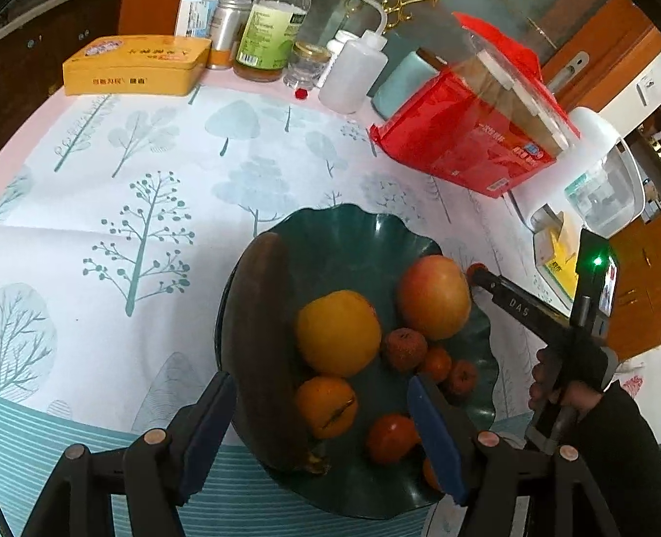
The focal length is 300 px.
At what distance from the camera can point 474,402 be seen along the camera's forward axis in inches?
8.74

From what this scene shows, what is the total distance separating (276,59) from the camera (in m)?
0.33

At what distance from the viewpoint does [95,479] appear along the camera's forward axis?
1.88 inches

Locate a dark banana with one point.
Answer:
(266, 346)

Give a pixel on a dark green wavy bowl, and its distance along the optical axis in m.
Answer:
(350,234), 0.246 m

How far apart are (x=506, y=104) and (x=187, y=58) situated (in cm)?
36.4

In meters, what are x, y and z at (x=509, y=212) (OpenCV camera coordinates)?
(0.333, -0.112, 0.485)

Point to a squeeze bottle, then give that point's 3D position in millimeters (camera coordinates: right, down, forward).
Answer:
[354,68], at (34, -263, 329)

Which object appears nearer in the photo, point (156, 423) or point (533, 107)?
point (156, 423)

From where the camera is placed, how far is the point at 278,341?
0.15 metres

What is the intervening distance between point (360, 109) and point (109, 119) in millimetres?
347

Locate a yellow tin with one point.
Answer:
(135, 65)

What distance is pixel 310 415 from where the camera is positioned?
14.5 centimetres

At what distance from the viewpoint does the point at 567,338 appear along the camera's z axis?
0.554 feet

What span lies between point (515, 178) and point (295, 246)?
1.336 ft

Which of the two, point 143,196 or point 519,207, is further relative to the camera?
point 519,207

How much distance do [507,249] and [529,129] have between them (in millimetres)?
190

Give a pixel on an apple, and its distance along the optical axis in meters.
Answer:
[434, 295], 0.202 meters

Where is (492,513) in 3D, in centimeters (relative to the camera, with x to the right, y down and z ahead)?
(3.8, 5.3, 4.3)

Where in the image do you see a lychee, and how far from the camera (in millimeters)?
[405,349], 198 millimeters

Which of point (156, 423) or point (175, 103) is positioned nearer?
point (156, 423)

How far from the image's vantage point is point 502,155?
35.2cm

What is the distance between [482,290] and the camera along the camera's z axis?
1.070ft
